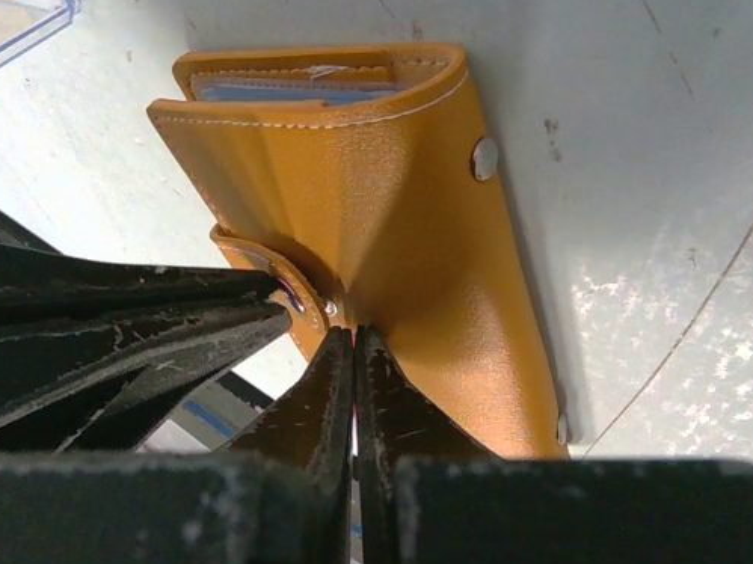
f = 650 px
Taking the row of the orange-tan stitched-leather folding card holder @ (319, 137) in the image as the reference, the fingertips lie below it.
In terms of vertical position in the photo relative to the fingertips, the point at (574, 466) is further down.
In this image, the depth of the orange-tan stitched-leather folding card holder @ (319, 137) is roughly 10 centimetres.
